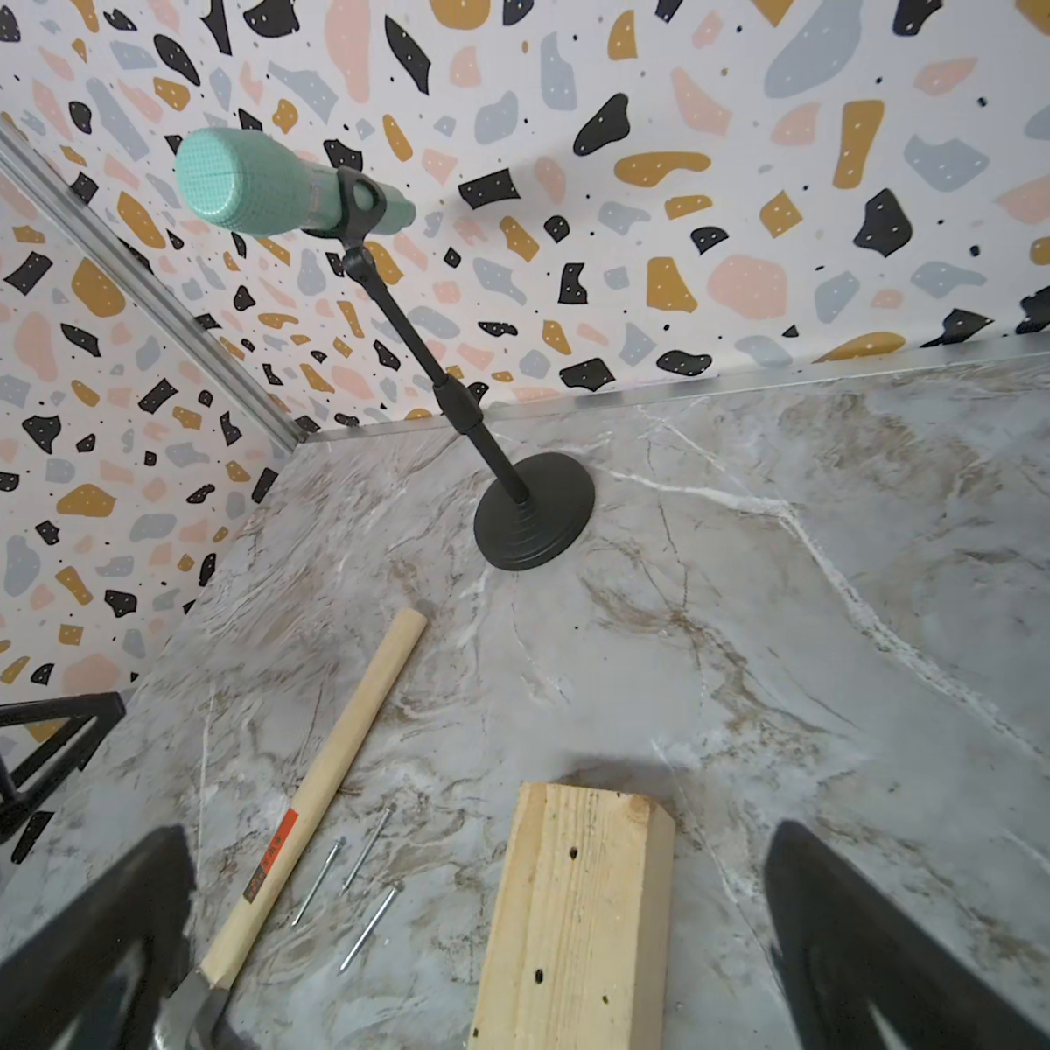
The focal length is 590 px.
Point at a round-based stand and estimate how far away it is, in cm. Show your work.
Location: (522, 534)
Opposite edges: (481, 550), (587, 472)
Apparent size = sqrt((587 - 481)**2 + (550 - 472)**2) = 132 px
Actual size ~ 11.1 cm
Distance from the camera = focal length * actual size / apparent size = 590 * 11.1 / 132 = 49.6 cm
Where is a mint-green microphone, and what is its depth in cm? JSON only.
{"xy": [248, 184], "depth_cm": 27.6}
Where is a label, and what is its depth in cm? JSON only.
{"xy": [290, 818], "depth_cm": 44.9}
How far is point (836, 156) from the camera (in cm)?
37.7
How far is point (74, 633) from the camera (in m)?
0.747
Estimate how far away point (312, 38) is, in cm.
45.9
